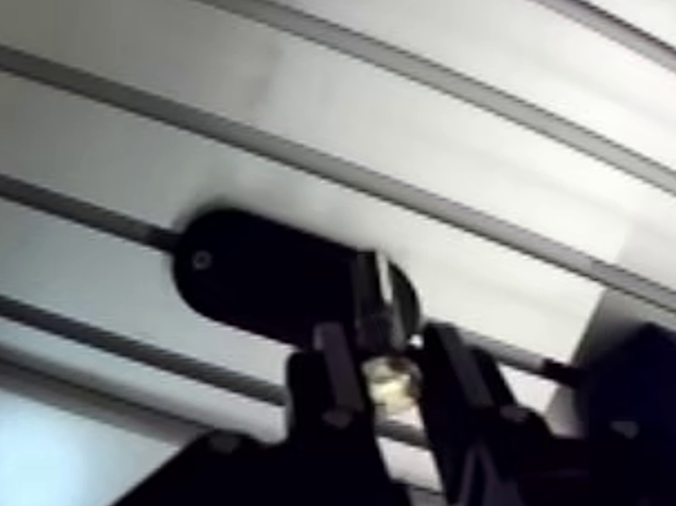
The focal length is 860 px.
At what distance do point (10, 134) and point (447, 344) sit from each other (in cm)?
22.3

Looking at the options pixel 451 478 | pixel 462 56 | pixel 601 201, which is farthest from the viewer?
pixel 601 201

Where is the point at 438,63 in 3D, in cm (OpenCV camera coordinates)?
(4.1, -7.5, 33.5)

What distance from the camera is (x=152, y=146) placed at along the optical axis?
0.329m

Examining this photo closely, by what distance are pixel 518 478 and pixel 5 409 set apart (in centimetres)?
27.5

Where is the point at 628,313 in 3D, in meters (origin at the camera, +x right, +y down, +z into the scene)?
(0.134, 0.027, 0.378)

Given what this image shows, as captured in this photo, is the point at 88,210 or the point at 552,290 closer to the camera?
the point at 88,210

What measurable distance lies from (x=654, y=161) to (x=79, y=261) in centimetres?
25.0

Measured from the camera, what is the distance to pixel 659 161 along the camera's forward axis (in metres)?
0.359

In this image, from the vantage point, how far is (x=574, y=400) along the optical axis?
0.378 m

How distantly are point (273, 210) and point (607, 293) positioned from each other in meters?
0.155

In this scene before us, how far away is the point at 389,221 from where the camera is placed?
1.151ft

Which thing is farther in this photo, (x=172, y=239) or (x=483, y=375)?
(x=172, y=239)

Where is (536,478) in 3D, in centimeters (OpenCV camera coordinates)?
(2.9, 3.2, 11.7)

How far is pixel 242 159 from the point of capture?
335 mm

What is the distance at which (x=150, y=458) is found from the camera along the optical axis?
0.353 meters

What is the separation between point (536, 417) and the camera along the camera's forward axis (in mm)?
142

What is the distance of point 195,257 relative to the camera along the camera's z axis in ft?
1.090

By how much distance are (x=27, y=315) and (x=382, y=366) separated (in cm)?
22.4

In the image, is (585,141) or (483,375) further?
(585,141)

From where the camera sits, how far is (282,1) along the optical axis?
31.9 centimetres

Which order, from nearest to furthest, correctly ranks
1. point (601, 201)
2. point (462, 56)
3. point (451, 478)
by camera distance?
point (451, 478) → point (462, 56) → point (601, 201)

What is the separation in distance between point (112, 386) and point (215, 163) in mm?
106
